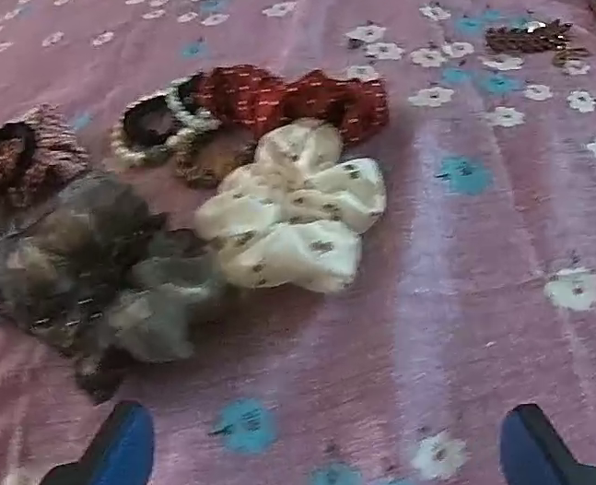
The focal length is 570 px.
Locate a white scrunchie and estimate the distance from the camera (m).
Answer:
[297, 214], 0.245 m

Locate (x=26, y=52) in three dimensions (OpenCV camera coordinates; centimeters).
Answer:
(-26.9, -18.7, 49.0)

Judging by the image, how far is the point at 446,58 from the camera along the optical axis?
34.1cm

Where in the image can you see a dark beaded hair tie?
(15, 163)

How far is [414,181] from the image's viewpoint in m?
0.279

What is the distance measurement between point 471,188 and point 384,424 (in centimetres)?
12.7

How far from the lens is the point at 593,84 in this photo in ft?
0.999

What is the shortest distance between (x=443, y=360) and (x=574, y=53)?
0.237 metres

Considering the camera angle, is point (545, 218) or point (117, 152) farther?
point (117, 152)

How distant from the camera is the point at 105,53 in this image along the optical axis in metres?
0.440

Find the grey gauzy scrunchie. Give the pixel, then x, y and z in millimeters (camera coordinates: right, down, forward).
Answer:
(101,273), at (-82, 13, 228)

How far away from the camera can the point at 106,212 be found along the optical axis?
0.237 m

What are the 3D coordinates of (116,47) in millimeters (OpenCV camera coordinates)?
(-154, -164, 441)

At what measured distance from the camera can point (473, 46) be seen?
345 mm

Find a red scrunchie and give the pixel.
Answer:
[300, 92]

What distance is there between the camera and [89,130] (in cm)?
37.0

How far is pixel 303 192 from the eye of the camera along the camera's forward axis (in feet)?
0.828

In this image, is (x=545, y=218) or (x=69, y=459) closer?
(x=69, y=459)

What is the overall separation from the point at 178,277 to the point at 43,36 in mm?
416

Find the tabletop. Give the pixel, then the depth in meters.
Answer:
(566,214), 0.248 meters

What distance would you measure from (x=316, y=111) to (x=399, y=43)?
0.136 meters
